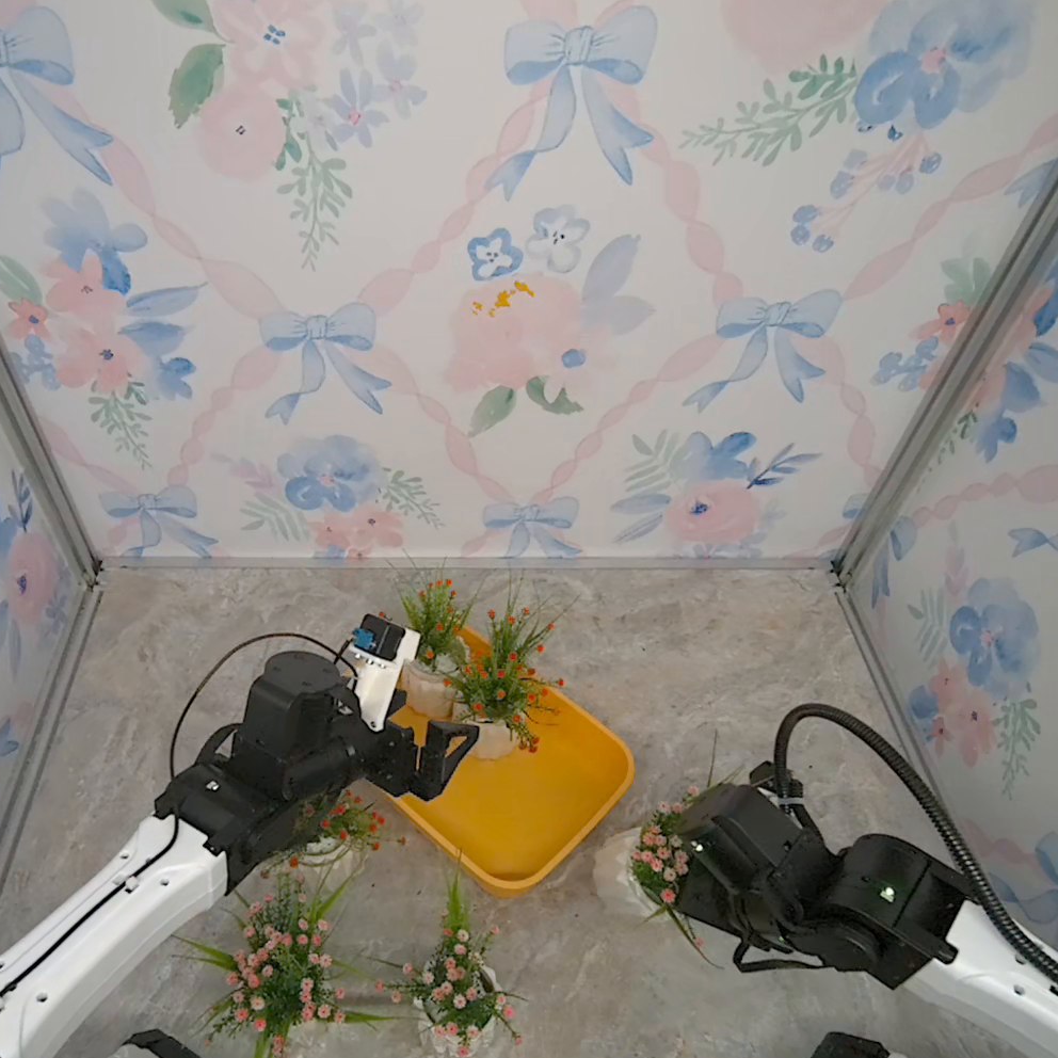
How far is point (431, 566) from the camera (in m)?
1.235
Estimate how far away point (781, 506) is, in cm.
118.3
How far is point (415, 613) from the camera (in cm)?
97.5
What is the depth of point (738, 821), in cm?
55.1
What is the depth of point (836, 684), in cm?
109.0
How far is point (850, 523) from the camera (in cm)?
121.0
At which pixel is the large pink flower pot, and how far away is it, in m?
(284, 976), 0.693 m
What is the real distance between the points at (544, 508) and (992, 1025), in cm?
85.8
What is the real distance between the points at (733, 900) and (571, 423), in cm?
67.8
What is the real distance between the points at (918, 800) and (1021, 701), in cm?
56.2
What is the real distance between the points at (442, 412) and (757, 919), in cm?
73.6
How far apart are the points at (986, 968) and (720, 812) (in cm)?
17.0
